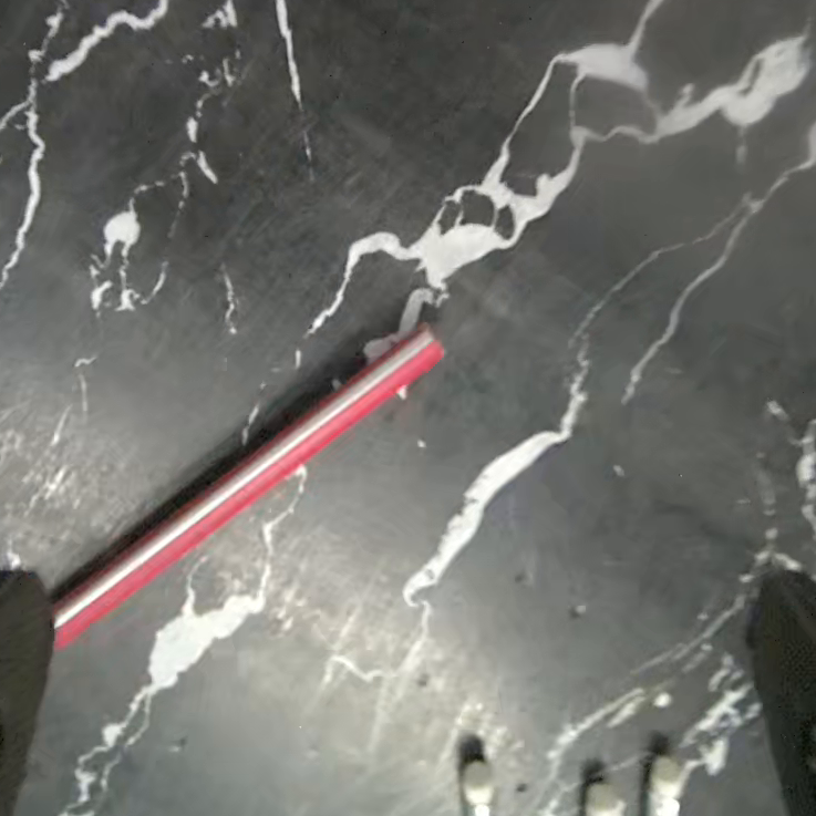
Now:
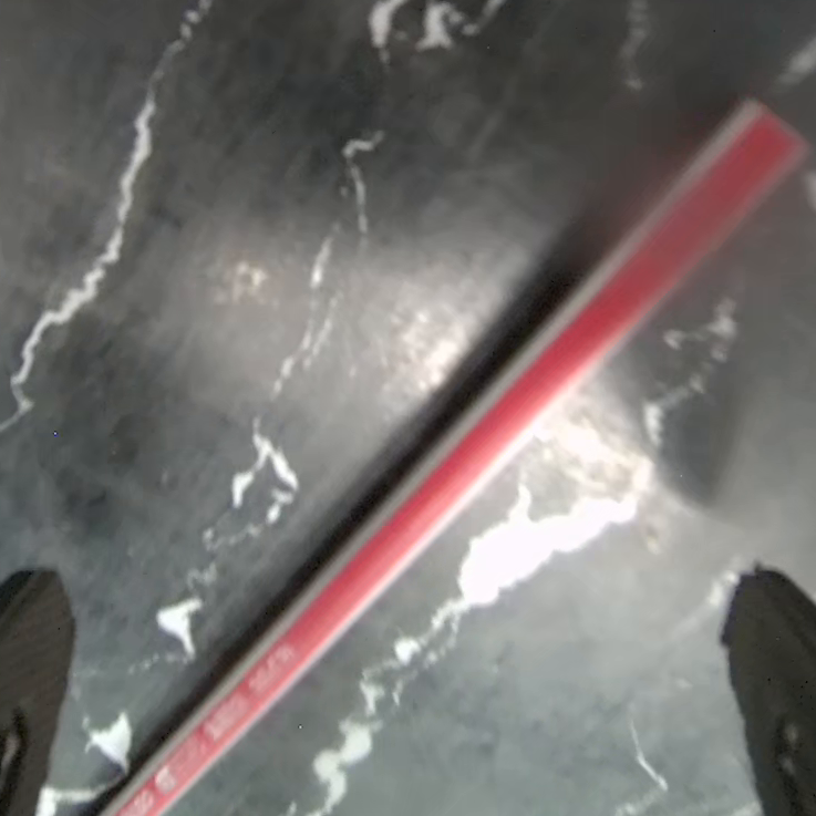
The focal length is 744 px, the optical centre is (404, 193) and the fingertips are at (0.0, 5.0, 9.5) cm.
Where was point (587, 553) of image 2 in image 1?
[236, 640]
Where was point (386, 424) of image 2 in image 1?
[98, 540]
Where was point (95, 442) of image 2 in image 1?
out of view
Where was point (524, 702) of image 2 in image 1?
[203, 783]
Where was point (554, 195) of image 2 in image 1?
[196, 391]
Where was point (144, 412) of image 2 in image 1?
out of view
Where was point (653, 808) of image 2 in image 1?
out of view
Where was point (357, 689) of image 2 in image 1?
[74, 777]
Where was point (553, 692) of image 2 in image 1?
[224, 772]
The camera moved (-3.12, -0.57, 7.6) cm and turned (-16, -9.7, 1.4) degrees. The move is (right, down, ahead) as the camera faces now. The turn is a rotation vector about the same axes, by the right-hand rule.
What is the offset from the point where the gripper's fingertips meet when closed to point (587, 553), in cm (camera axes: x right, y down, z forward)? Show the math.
In image 1: (236, 640)
Lens distortion: small
With the camera's turn undone = (236, 640) rotated by (16, 9.7, -1.4) degrees = (384, 388)
Disparity in x = 384 - 587 = -203 px
Pixels from centre = 384 - 404 = -20 px
Depth = (focal length * move right - pixels from centre * move ahead) / disparity = (744 * (-3.12) - (-20) * 7.6) / (-203) = (-2321.28 - (-152)) / (-203) = -2169.28 / (-203) = 10.7 cm
Right of the camera ~ 2.6 cm
Down from the camera ~ 4.9 cm
From the fingertips = (right, down, depth) - fingertips = (2.6, 4.9, 10.7) - (0.0, 5.0, 9.5) = (2.6, -0.1, 1.2) cm
Would the fingertips close on that exact spot? maybe
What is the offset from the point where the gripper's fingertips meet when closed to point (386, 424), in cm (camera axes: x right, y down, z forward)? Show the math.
In image 1: (98, 540)
Lens distortion: small
With the camera's turn undone = (98, 540) rotated by (16, 9.7, -1.4) degrees = (261, 305)
Disparity in x = 261 - 386 = -125 px
Pixels from centre = 261 - 404 = -143 px
Depth = (focal length * move right - pixels from centre * move ahead) / disparity = (744 * (-3.12) - (-143) * 7.6) / (-125) = (-2321.28 - (-1086.8)) / (-125) = -1234.48 / (-125) = 9.9 cm
Right of the camera ~ -0.2 cm
Down from the camera ~ 2.9 cm
From the fingertips = (right, down, depth) - fingertips = (-0.2, 2.9, 9.9) - (0.0, 5.0, 9.5) = (-0.2, -2.1, 0.4) cm
Would the fingertips close on that exact spot? no
